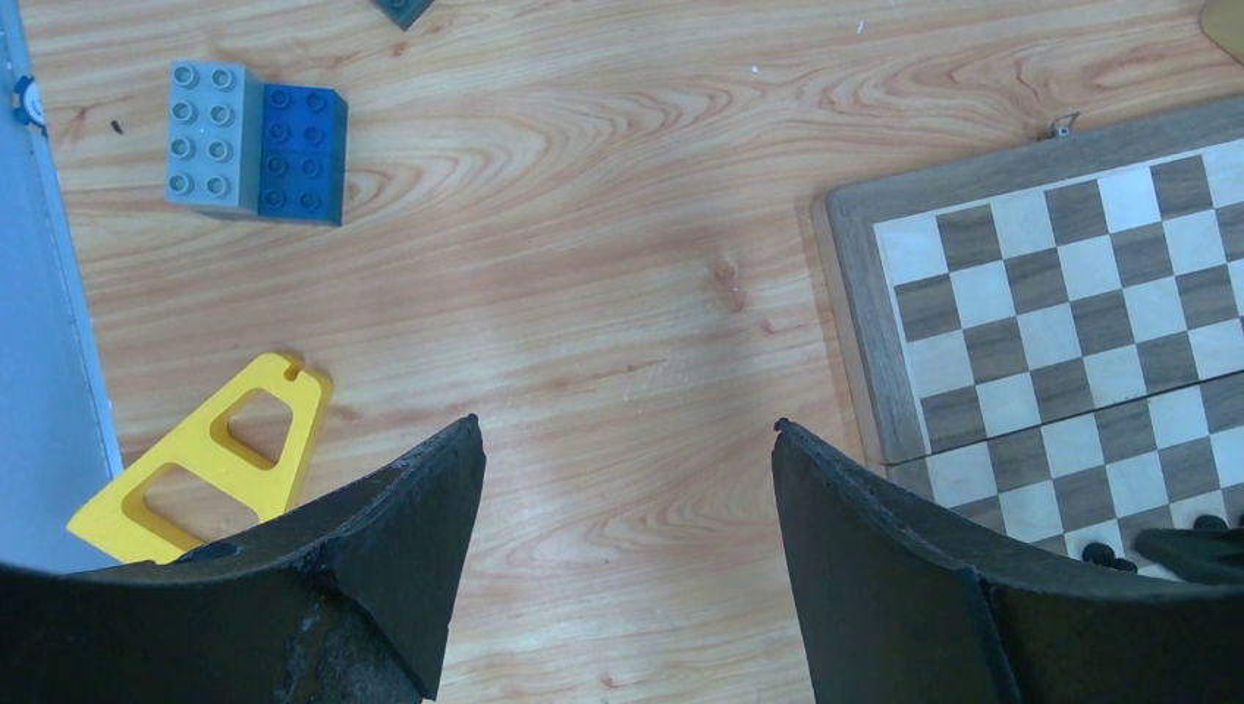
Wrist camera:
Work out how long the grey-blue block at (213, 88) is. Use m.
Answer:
0.067
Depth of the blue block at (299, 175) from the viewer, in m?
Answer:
0.303
